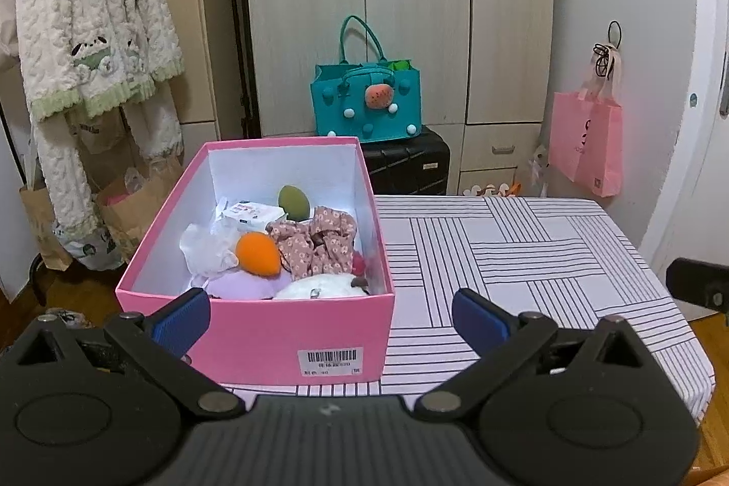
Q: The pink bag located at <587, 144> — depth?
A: 91.4 centimeters
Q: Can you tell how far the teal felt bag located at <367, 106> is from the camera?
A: 99.4 centimeters
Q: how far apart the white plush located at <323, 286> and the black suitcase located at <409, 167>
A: 81.2 centimeters
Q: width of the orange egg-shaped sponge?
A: 4.2 centimeters
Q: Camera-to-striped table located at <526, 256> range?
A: 42.9 centimeters
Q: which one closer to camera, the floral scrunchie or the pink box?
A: The pink box
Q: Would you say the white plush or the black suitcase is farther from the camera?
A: The black suitcase
